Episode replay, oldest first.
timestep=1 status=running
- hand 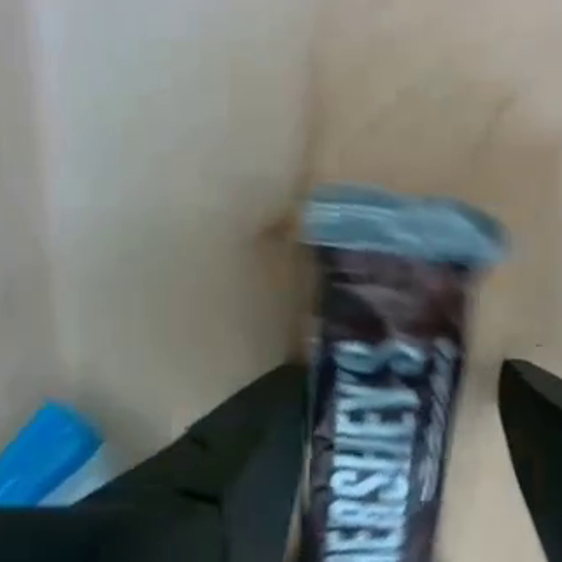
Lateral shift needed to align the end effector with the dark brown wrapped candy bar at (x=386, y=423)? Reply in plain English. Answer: Lining my fingers up with the dark brown wrapped candy bar at (x=386, y=423) takes a sideways move of 7 mm to the left.
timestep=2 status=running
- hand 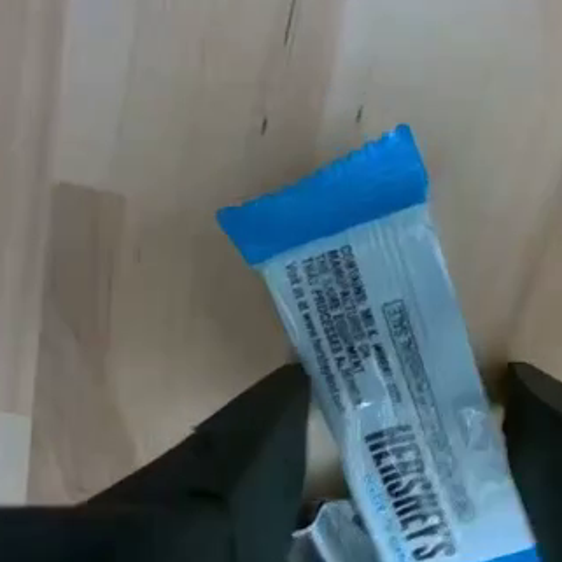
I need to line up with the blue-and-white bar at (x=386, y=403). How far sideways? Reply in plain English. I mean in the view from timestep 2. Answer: Measured left/right from the fingertips, the blue-and-white bar at (x=386, y=403) sits 7 mm to the left.
